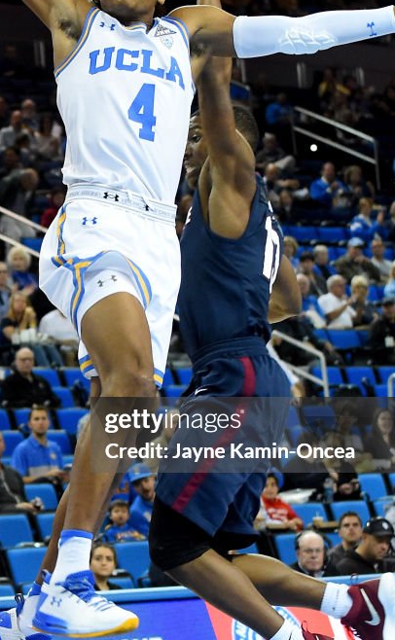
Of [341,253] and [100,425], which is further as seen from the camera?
[341,253]

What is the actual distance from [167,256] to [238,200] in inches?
27.4

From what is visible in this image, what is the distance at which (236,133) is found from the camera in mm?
5743

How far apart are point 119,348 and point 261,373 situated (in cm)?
104

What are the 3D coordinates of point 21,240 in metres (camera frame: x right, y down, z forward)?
(-2.08, -0.94, 16.50)

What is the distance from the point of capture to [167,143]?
5318mm

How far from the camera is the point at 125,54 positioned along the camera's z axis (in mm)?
5300

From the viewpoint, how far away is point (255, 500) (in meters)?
5.75

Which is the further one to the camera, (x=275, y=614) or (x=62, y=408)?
(x=62, y=408)

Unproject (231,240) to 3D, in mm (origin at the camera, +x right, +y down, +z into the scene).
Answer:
(140, -331, 5822)

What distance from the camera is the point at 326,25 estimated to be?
5478mm

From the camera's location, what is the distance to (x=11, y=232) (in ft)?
54.0

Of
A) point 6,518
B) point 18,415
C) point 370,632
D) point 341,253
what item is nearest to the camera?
point 370,632

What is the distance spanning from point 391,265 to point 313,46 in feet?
44.0

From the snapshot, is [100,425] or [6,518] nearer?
[100,425]

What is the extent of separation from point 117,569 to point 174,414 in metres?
5.25

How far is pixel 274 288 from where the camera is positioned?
20.1 ft

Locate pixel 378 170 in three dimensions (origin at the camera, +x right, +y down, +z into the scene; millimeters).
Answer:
(3064, -2521, 23548)

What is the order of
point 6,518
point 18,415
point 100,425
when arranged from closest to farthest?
point 100,425 → point 6,518 → point 18,415

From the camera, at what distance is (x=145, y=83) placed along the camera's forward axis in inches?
208

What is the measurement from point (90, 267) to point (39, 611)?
122 centimetres

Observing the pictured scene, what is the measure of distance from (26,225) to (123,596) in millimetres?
8600

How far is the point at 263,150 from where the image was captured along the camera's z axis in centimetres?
2204
